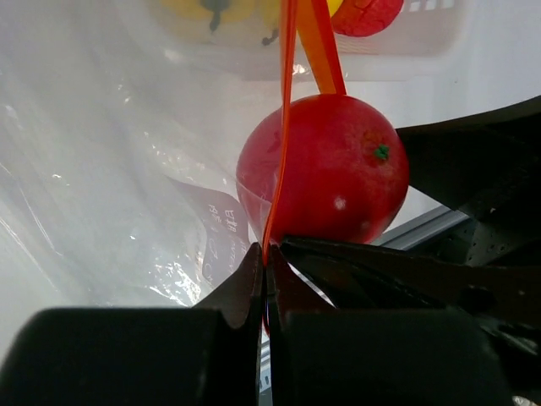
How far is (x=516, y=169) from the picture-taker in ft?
0.48

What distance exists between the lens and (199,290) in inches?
13.90

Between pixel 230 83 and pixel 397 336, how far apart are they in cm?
28.7

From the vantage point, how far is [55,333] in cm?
3.1

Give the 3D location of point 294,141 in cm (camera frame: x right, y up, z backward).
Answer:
(0.9, 2.6, -13.4)

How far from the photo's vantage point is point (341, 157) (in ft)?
0.43

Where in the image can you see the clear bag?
(117,169)

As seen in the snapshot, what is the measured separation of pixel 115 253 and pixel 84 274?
0.102 ft

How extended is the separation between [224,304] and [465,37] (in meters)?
0.29

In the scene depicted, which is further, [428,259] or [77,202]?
[77,202]

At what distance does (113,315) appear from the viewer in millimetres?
33

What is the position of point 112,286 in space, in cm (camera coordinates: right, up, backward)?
(-14.7, -7.4, -30.3)

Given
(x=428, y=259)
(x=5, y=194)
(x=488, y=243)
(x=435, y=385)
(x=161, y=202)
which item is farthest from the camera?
(x=161, y=202)

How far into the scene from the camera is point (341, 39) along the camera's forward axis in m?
0.28

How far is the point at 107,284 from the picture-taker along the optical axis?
0.30 metres

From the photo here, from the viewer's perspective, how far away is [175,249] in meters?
0.32

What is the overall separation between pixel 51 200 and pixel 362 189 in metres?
0.24

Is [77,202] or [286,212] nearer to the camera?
[286,212]
